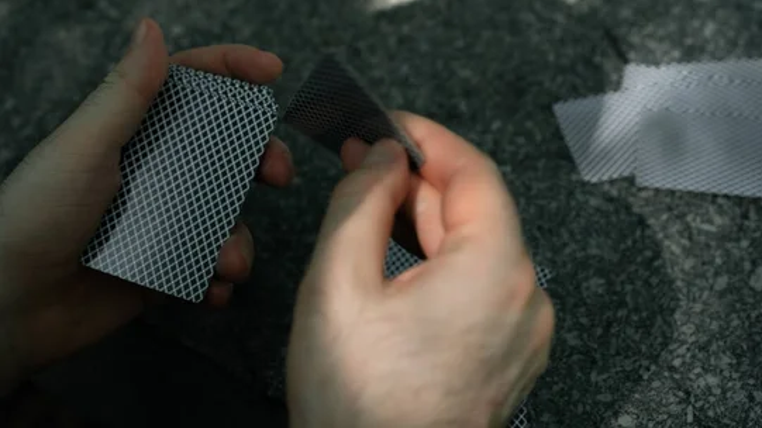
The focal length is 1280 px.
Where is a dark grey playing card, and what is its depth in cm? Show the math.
Position in the image: (183, 182)
Edges: (138, 283), (234, 80)
Span in pixels = √((234 − 138)² + (283 − 80)²) = 225 px
Actual span ≈ 8.8 cm
Depth = focal length × actual span / span in pixels = 1280 × 8.8 / 225 = 50.1 cm
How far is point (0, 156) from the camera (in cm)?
61.6
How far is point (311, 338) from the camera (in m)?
0.43
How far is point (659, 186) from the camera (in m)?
0.58
